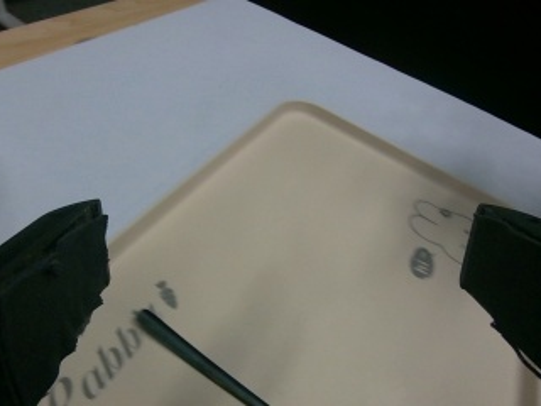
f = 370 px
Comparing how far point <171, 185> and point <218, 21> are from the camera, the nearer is point <171, 185>.
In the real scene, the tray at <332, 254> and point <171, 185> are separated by 13.3 centimetres, point to point.
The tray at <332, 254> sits 27.3 centimetres from the camera.
